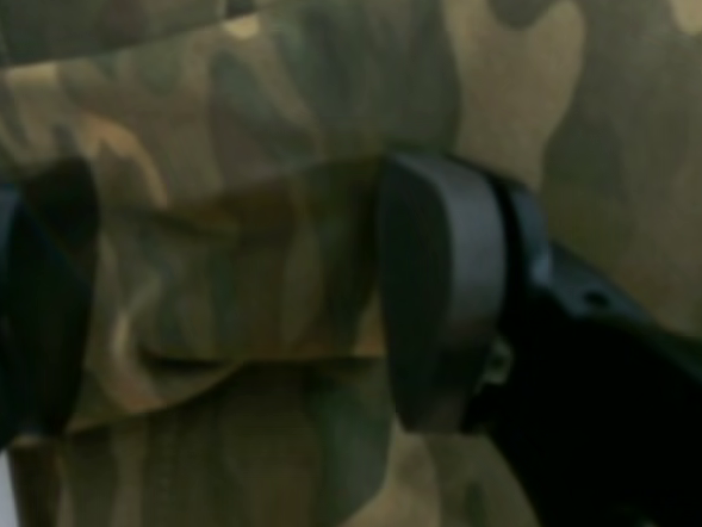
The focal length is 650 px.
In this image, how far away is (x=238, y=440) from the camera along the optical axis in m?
0.128

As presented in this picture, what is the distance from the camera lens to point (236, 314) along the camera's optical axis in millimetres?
118

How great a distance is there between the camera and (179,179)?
0.109 m

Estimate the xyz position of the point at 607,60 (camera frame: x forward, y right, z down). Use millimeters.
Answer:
(127, 47, -38)

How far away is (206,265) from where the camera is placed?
116 mm

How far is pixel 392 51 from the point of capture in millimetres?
114

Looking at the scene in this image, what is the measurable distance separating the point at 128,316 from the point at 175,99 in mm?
39

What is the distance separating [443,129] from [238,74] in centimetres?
3.7

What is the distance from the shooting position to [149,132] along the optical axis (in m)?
0.108

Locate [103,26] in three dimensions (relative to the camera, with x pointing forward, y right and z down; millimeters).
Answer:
(110, -45, -43)

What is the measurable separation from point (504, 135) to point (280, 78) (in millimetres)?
42

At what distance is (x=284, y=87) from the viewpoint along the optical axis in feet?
0.360

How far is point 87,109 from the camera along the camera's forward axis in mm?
106

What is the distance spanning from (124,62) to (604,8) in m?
0.088

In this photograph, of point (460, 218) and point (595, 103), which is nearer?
point (460, 218)

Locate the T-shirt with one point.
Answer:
[673, 99]
